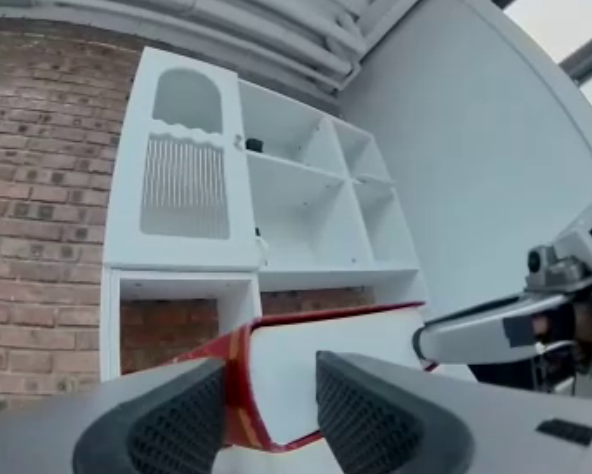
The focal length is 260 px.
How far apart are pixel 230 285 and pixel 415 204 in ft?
2.87

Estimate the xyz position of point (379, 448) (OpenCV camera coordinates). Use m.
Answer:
(0.030, 0.073, 0.075)

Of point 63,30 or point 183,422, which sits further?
point 63,30

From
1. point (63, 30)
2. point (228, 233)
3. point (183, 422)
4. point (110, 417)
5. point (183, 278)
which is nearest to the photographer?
point (110, 417)

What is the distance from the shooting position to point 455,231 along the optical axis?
91.6cm

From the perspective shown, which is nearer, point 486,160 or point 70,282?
point 70,282

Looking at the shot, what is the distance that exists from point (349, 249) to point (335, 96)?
53.49 inches

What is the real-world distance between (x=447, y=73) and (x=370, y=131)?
50.4 cm

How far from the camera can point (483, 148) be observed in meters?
0.92

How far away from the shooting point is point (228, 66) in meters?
1.28

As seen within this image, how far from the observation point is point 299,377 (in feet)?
0.38

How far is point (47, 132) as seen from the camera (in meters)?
0.61

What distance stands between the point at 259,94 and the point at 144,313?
786 millimetres

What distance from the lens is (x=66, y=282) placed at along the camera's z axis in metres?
0.54

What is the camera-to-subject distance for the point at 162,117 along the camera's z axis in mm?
558

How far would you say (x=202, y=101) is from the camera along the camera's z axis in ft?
2.15

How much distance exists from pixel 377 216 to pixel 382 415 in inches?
42.46

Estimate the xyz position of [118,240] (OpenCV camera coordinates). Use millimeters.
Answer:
(-304, 6, 392)

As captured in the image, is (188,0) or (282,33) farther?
(282,33)

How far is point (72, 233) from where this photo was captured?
587mm

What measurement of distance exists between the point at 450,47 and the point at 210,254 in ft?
4.91

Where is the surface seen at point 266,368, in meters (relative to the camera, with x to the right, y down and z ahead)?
(-0.013, 0.060, 0.111)

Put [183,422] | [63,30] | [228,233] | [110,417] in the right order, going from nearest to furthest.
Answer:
[110,417] < [183,422] < [228,233] < [63,30]
